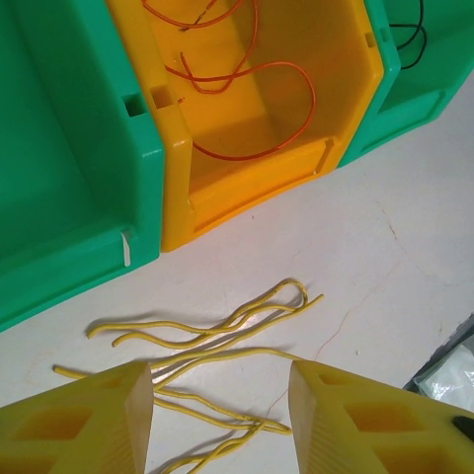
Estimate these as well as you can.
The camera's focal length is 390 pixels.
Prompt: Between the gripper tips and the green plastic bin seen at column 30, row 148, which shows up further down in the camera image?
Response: The gripper tips

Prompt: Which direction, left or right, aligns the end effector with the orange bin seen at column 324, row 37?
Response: Right

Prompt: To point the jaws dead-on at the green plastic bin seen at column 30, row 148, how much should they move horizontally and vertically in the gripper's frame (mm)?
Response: Left by 86 mm, up by 32 mm

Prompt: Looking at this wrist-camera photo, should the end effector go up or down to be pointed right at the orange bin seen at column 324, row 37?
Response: Up

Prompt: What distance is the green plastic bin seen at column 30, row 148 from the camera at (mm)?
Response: Roughly 177 mm

